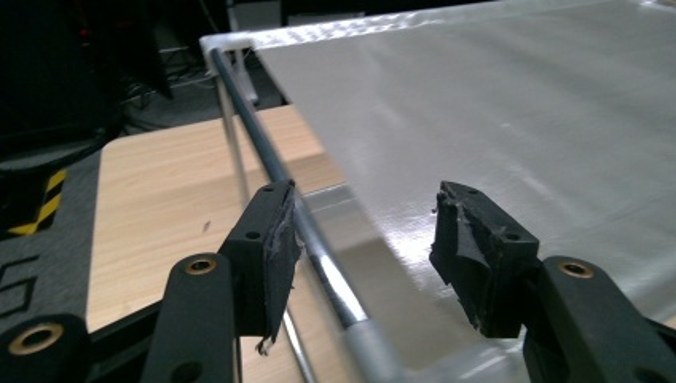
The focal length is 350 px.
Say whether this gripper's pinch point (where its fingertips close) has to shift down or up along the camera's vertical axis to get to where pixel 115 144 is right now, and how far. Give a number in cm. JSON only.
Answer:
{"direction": "up", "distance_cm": 7.4}

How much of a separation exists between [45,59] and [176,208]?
55.27 inches

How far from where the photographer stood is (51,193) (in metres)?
1.306

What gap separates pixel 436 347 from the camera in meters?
0.283

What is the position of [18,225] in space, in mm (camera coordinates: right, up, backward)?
(-1102, -117, -1184)

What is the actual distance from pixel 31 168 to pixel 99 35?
75.6 cm

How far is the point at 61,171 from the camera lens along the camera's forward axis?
4.614 feet

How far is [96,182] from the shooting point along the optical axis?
4.499 ft

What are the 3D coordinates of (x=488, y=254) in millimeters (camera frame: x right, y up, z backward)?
(34, -14, -77)

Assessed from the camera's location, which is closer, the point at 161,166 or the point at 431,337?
the point at 431,337

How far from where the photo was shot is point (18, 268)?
3.505 ft

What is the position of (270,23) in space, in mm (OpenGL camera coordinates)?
(-402, 1000, -2044)

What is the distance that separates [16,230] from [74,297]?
0.403m

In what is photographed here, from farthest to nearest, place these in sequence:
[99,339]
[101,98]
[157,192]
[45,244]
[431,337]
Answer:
[101,98], [45,244], [157,192], [431,337], [99,339]

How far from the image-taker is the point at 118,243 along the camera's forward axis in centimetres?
35.5

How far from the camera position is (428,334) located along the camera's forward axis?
29.1 centimetres

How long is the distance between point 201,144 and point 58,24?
1279 millimetres

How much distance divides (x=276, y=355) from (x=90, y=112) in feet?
5.383

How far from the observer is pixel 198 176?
1.426ft

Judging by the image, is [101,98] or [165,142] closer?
[165,142]

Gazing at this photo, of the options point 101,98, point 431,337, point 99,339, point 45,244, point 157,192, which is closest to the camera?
point 99,339

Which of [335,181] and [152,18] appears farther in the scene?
[152,18]

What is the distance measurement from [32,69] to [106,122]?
0.299 metres

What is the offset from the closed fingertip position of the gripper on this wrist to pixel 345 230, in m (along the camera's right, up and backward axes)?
(-0.002, -0.034, -0.261)

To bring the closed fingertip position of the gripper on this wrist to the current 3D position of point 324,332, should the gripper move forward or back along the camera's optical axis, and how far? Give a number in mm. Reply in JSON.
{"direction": "forward", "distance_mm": 177}

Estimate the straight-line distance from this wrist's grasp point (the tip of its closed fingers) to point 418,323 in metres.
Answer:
0.221

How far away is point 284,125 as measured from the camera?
1.731ft
